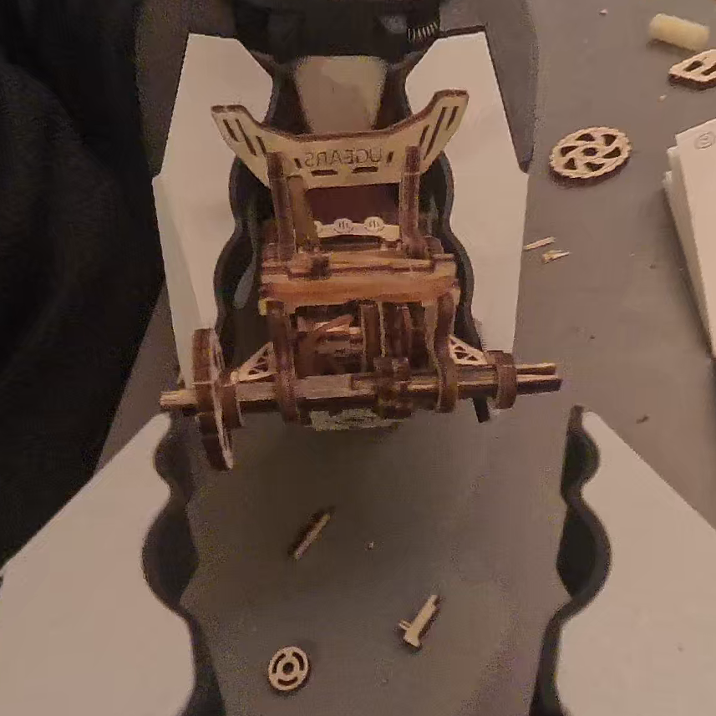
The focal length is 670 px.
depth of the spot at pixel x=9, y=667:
2.8 inches
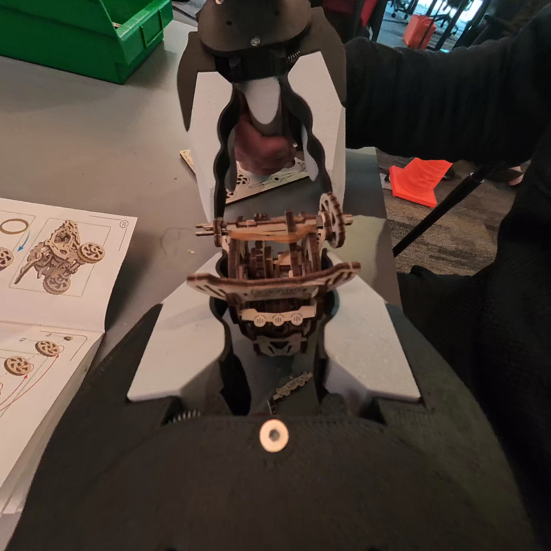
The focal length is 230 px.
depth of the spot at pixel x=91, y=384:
2.5 inches
